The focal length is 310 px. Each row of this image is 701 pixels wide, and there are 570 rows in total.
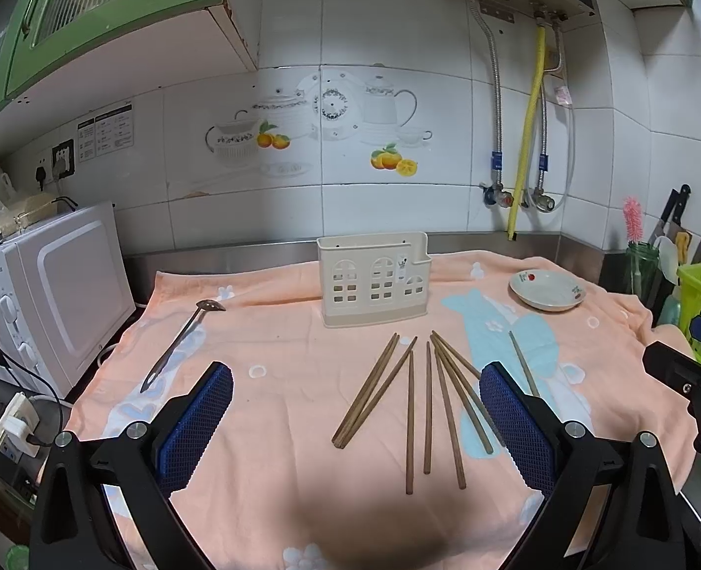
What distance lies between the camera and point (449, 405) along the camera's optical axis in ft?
1.114

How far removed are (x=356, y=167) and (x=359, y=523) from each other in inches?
22.70

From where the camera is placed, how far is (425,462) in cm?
26.7

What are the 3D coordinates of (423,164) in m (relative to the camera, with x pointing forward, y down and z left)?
(0.591, -0.251, -0.151)

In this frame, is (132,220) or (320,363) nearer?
(320,363)

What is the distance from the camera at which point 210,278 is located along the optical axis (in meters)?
0.584

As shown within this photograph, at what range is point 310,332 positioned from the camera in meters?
0.499

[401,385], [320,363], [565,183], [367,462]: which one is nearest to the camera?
[367,462]

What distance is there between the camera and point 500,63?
50.3 cm

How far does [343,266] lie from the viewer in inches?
18.74

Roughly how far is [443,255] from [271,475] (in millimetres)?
545

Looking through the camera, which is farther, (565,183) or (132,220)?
(565,183)

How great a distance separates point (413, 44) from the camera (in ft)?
1.565

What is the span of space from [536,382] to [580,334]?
184 mm

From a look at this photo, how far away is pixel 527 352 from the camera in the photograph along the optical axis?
1.388ft

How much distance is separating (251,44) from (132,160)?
347mm

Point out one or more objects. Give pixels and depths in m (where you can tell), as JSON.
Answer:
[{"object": "cream utensil holder", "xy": [373, 280], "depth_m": 0.495}, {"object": "white microwave", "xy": [52, 300]}, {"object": "metal spoon", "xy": [180, 339], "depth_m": 0.446}, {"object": "peach towel", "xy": [279, 354], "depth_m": 0.441}]

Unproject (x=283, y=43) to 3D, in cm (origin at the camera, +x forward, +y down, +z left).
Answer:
(44.7, -46.7, 13.3)
